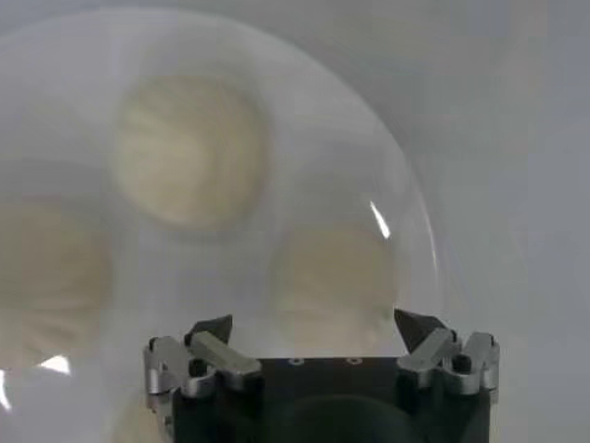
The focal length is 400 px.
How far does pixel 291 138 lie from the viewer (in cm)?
24.7

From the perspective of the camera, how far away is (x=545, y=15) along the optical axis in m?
0.331

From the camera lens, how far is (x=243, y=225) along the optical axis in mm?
244

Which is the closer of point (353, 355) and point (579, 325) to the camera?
point (353, 355)

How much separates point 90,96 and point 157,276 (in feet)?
0.336

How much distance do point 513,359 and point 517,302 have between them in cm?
4.6

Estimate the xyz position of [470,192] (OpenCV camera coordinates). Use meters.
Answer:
(0.133, -0.022, 0.303)

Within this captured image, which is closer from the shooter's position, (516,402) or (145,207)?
(145,207)

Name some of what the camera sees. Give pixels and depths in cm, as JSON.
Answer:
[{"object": "baozi", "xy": [331, 284], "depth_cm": 25.9}]

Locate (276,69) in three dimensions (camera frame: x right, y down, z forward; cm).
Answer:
(-1.1, -8.8, 23.4)

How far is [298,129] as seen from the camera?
0.806 ft

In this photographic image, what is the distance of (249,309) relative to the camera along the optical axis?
0.800ft

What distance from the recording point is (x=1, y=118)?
7.69 inches

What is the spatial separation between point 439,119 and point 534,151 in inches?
3.72

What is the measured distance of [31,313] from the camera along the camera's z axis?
206 mm

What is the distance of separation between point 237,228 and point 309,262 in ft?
0.166

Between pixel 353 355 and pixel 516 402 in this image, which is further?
pixel 516 402

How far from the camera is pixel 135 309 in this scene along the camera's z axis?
0.223m
